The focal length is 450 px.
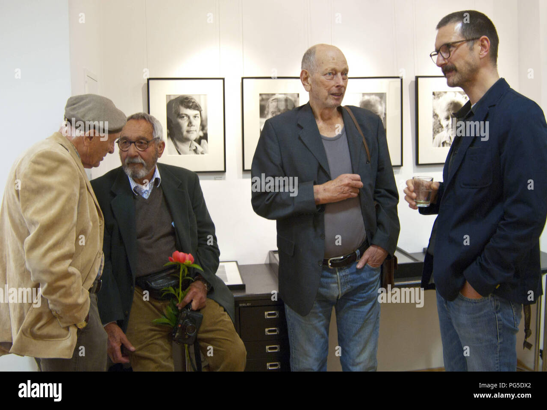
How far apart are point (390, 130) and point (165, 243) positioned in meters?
2.05

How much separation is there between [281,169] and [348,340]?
95 cm

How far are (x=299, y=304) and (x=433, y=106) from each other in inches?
86.9

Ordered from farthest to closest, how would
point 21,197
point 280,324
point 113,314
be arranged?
point 280,324
point 113,314
point 21,197

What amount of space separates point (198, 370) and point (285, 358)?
2.12 ft

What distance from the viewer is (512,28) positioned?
3668 millimetres

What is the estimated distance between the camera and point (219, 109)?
10.9ft

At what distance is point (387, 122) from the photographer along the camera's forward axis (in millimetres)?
3533

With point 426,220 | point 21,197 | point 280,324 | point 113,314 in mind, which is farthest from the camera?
point 426,220

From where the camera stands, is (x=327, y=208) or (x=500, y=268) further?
(x=327, y=208)

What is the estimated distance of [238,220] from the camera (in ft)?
11.3

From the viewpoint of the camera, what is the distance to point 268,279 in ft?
10.2

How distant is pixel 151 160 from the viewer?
248 cm

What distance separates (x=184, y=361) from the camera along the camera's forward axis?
9.28ft

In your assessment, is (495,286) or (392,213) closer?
(495,286)

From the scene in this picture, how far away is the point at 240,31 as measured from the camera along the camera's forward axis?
333 centimetres

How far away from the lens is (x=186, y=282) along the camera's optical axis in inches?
96.2

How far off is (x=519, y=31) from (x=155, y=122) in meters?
3.09

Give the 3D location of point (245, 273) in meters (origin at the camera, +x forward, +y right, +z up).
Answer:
(3.25, -0.21, -0.50)

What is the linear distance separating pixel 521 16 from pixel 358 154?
8.13 feet

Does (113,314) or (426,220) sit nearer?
(113,314)

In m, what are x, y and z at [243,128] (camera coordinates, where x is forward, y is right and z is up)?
(3.34, -0.22, 0.57)

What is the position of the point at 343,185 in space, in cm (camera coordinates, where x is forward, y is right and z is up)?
(211, 33, 9)
